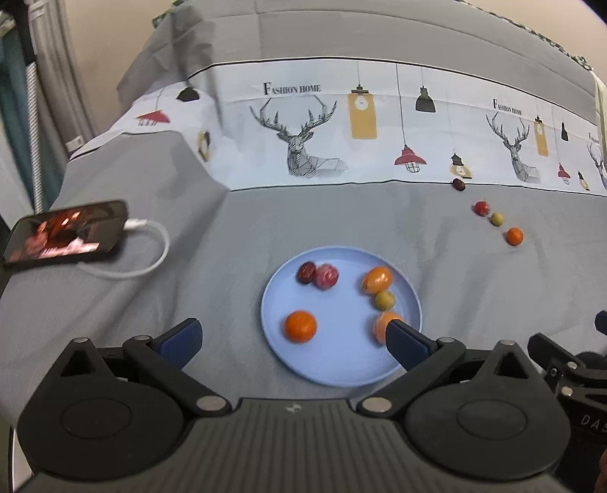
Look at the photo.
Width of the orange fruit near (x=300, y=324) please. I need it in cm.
3.9 cm

